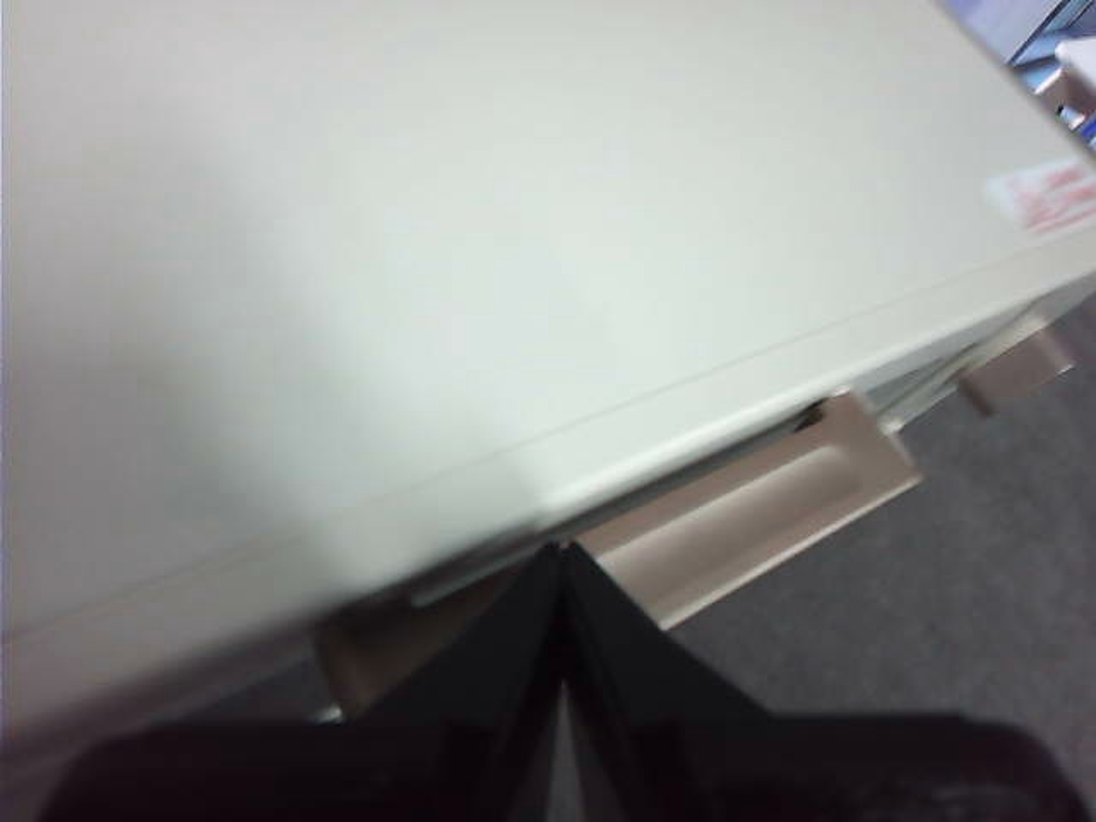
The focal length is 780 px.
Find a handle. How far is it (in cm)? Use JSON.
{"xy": [754, 516], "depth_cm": 16.6}
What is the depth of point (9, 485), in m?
0.116
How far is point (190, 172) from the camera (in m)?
0.153
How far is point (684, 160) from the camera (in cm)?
19.7
